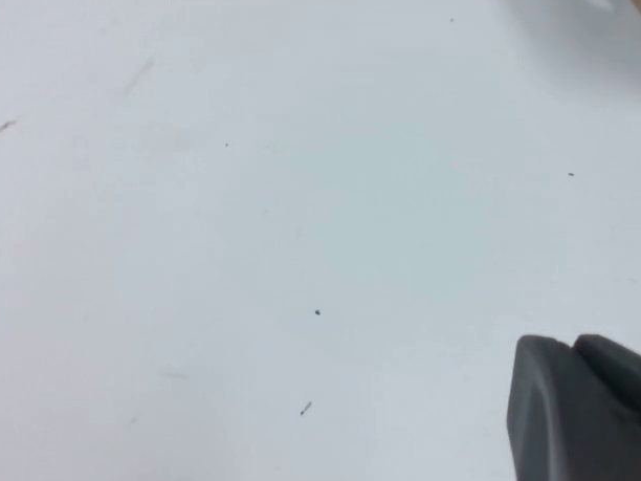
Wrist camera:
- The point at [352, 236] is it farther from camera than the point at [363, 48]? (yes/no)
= No
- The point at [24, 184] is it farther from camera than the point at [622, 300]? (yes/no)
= Yes
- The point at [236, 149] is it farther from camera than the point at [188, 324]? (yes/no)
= Yes
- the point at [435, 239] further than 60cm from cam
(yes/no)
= No
